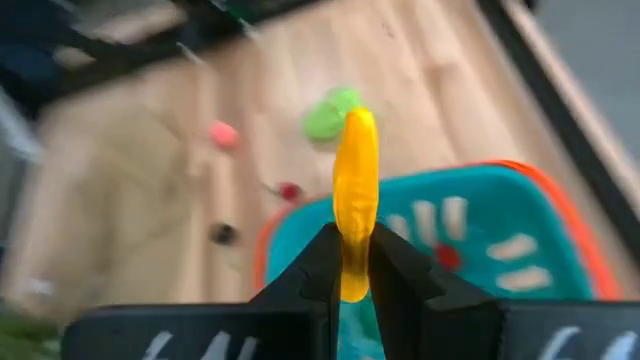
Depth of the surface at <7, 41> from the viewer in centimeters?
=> Roughly 54.3cm
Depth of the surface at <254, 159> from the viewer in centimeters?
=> Roughly 41.7cm
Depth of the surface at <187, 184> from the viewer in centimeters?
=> Roughly 42.3cm
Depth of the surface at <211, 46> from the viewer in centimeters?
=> Roughly 52.6cm
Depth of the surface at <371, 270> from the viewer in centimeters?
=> Roughly 9.3cm
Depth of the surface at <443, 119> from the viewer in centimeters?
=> Roughly 37.1cm
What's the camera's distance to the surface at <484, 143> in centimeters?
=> Roughly 34.8cm
